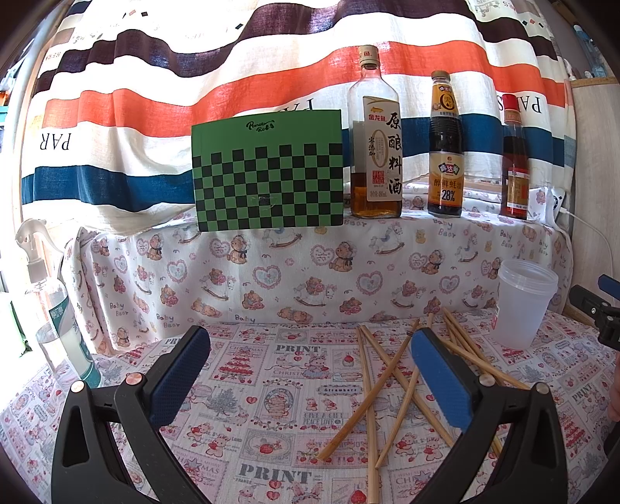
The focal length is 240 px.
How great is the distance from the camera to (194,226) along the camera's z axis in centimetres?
29.5

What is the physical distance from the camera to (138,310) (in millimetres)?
328

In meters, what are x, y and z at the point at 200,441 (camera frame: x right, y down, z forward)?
(-0.092, 0.155, 0.142)

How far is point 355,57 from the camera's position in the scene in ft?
0.865

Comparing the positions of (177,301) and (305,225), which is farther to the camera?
(177,301)

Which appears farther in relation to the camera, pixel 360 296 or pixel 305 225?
pixel 360 296

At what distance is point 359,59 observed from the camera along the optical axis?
0.870ft

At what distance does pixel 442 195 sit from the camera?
1.022ft

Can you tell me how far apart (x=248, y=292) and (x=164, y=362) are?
0.238 metres

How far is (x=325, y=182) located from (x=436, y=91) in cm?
25.5

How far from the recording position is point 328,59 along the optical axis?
0.913ft

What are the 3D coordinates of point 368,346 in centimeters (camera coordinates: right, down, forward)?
(7.4, 10.8, 27.6)

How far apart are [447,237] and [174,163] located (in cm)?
41.3

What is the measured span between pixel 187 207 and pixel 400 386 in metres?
0.388

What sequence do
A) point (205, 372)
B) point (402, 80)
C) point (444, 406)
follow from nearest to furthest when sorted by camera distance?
point (444, 406) < point (205, 372) < point (402, 80)

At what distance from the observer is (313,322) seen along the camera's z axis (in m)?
0.328

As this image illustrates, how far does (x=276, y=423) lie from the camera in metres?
0.172
